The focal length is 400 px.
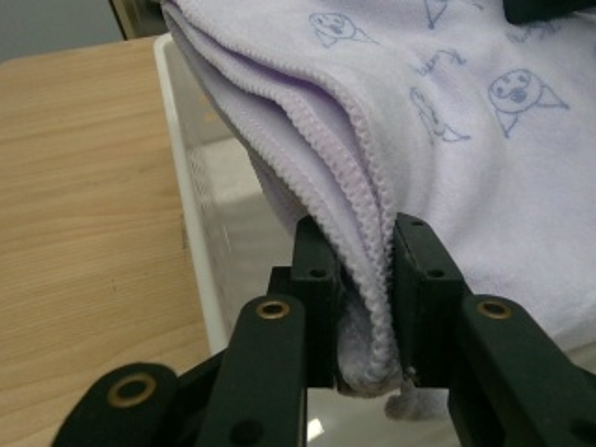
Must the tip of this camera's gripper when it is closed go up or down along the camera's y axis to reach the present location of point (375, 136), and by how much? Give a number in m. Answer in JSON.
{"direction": "up", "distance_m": 0.027}

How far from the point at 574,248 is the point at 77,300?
243 millimetres

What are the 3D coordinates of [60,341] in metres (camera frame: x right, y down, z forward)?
(-0.126, 0.063, 0.219)

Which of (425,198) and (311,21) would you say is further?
(311,21)

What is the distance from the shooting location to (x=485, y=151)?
12.8 cm

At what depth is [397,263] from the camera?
8.8 cm

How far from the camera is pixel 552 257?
0.394 feet

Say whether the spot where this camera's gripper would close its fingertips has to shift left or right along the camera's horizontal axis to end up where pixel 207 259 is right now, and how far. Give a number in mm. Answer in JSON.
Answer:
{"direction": "left", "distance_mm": 49}

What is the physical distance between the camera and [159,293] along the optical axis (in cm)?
23.5

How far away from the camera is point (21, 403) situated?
0.199 metres

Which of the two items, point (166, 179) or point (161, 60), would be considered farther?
point (166, 179)

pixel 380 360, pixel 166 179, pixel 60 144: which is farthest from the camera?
pixel 60 144

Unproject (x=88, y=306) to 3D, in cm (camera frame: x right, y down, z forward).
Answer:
(-11.7, 4.7, 23.1)

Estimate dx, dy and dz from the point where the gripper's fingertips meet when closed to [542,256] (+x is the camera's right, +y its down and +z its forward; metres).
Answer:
(0.059, 0.004, 0.008)

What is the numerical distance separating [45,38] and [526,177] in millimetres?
1397

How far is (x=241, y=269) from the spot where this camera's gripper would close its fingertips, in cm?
13.8

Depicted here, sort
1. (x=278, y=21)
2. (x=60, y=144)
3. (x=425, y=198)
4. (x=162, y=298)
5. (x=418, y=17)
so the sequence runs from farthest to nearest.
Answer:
(x=60, y=144) → (x=162, y=298) → (x=418, y=17) → (x=278, y=21) → (x=425, y=198)

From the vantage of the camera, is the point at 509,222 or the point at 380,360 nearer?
the point at 380,360

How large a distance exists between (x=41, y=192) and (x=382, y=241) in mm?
281

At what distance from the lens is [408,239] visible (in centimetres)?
8.8

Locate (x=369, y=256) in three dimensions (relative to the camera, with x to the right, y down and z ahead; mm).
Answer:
(16, 7, 91)

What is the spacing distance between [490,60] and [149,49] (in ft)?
1.173

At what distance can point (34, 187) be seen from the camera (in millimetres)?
294

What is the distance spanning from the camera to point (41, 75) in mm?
388

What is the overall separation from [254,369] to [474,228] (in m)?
0.085

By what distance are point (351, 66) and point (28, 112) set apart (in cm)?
33.5

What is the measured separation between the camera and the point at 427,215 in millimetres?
109
